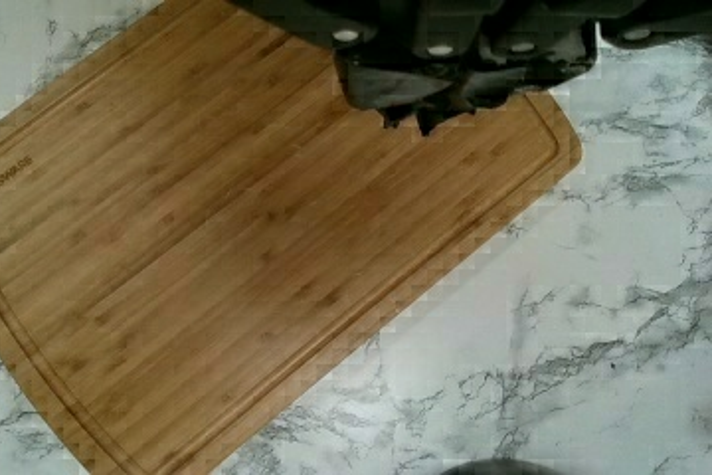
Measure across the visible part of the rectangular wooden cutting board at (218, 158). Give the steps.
Real span ~ 29.6 cm
Endpoints: (119, 34), (362, 339)
Span in the image = sqrt((362 - 119)**2 + (339 - 34)**2) = 390 px
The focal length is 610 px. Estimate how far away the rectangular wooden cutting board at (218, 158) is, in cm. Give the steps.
Depth = focal length * real span / span in the image = 610 * 29.6 / 390 = 46.3 cm
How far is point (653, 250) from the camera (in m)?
0.439
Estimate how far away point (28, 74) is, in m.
0.476
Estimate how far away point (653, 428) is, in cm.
41.7
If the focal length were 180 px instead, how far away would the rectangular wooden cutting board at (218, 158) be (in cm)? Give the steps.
Depth = focal length * real span / span in the image = 180 * 29.6 / 390 = 13.7 cm
